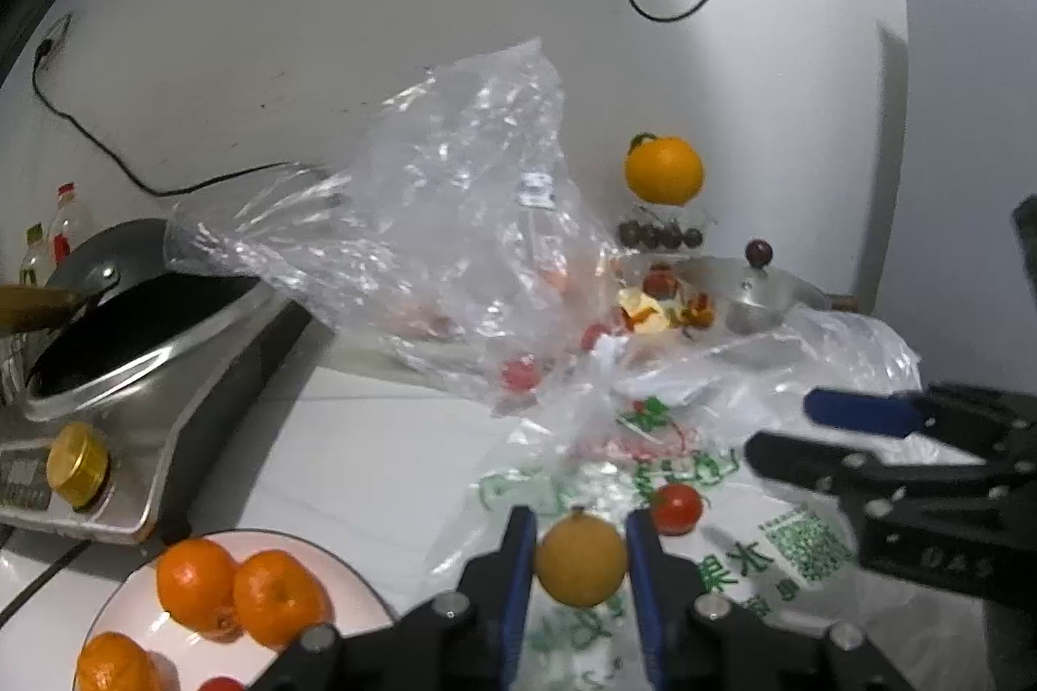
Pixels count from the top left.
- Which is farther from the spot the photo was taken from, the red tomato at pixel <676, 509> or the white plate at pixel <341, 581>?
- The red tomato.
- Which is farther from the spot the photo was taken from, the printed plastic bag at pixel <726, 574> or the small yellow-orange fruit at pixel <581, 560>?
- The printed plastic bag.
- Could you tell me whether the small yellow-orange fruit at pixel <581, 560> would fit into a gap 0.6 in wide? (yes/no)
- No.
